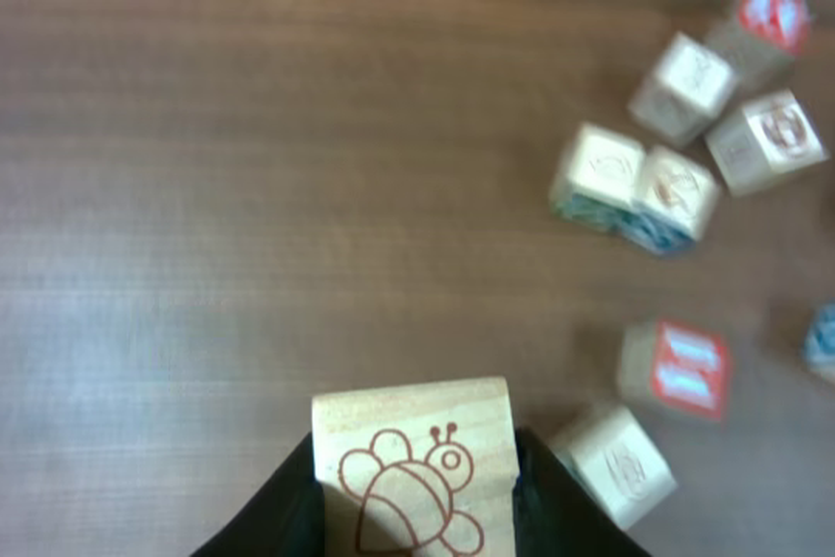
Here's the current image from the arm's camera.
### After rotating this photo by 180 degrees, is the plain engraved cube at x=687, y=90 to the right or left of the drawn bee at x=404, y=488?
left

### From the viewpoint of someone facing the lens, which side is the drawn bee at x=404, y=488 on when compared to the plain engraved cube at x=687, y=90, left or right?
right

